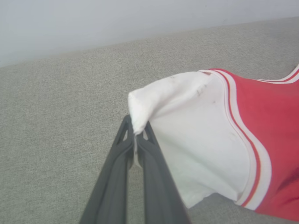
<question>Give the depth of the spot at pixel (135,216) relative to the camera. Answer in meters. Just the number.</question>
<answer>0.157</answer>
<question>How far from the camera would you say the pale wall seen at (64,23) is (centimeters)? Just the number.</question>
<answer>41.5</answer>
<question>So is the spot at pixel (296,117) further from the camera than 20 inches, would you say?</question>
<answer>No</answer>
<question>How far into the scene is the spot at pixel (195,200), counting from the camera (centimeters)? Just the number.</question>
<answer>15.9</answer>
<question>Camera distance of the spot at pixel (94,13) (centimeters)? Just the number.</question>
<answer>41.5</answer>
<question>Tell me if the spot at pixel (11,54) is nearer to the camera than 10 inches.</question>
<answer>No</answer>
